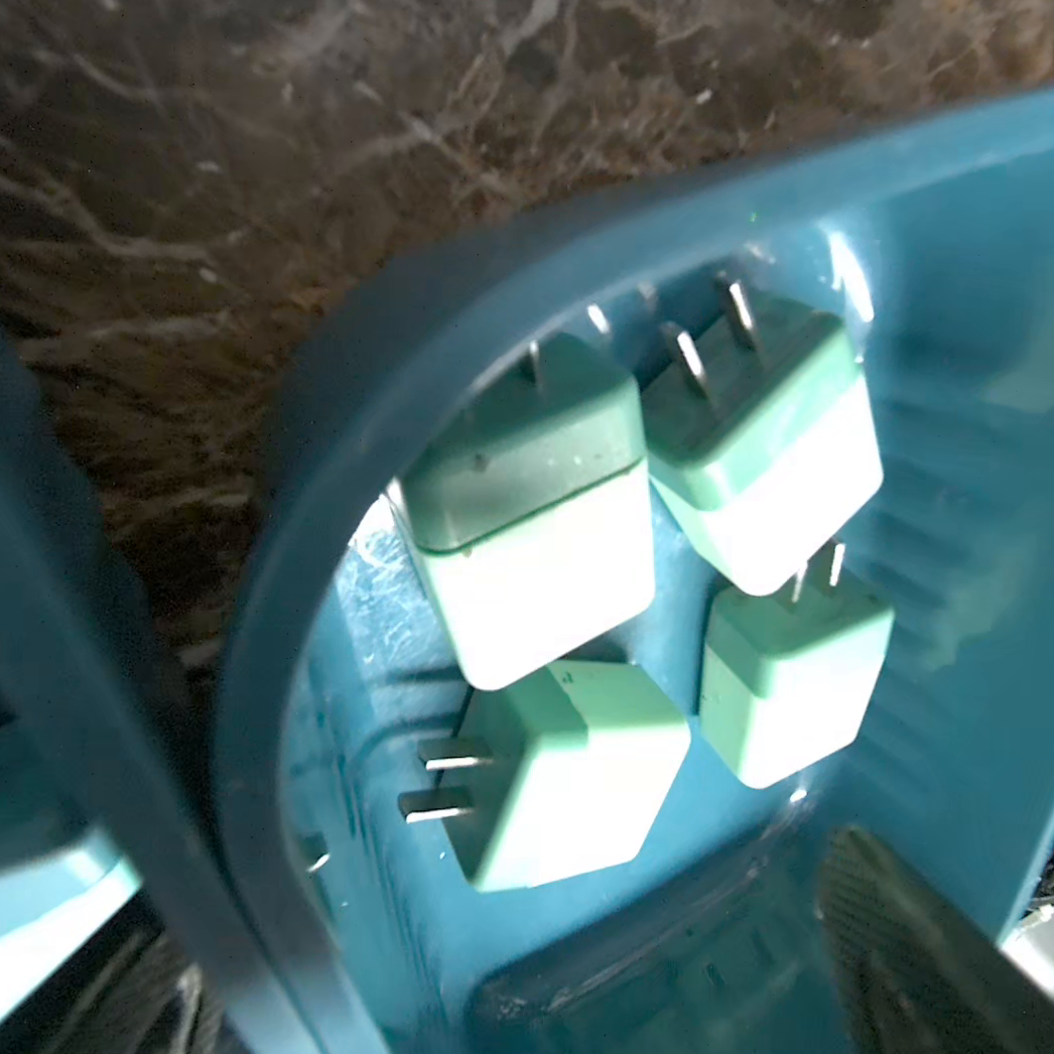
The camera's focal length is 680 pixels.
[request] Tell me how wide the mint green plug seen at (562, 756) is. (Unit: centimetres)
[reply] Best guess: 5.6 cm.
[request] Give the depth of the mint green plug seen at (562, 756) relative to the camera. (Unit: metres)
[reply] Roughly 0.132 m from the viewpoint.
